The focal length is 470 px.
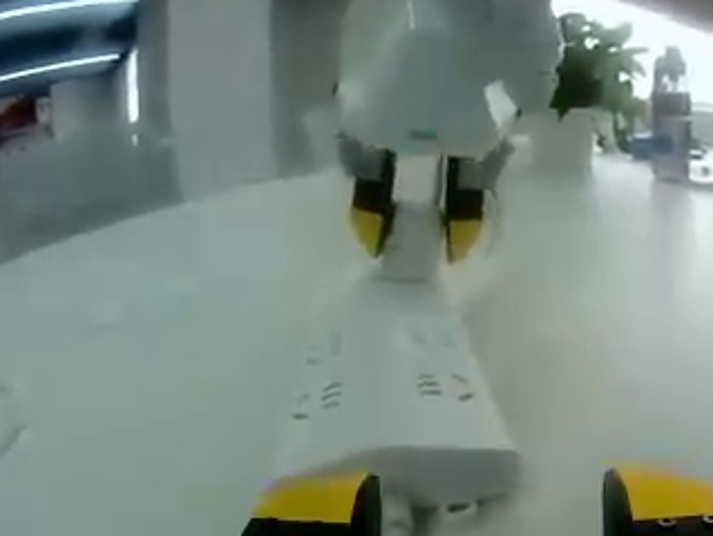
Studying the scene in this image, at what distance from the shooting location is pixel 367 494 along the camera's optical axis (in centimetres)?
10.0

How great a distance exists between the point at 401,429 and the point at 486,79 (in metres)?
0.127

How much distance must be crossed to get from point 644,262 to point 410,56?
324 mm

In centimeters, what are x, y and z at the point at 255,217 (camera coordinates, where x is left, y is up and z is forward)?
(15.8, 7.6, 72.1)

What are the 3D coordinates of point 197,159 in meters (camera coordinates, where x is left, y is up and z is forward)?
(0.886, 0.568, 2.437)

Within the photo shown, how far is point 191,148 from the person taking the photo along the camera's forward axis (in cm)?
239.8

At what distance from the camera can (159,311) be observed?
0.388m

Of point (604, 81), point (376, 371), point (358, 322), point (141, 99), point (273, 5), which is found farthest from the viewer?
point (273, 5)

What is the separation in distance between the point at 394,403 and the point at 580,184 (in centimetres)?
68.1

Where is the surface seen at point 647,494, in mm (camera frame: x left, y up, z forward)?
(-59, -50, 79)

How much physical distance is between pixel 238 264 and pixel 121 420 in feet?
0.874

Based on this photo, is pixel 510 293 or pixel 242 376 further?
pixel 510 293

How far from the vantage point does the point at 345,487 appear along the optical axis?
101mm

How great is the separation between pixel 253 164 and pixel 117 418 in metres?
2.561

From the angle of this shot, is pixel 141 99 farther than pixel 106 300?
Yes

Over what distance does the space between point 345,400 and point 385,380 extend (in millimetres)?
20

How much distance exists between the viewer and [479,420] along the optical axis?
0.169 metres

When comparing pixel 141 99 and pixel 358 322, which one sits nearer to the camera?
pixel 358 322

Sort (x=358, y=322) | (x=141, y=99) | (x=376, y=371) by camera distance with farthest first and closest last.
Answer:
(x=141, y=99) → (x=358, y=322) → (x=376, y=371)

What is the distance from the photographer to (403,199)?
0.288 metres

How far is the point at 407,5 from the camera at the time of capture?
0.145 meters

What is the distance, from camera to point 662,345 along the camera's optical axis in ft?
0.764

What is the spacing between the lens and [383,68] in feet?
0.510
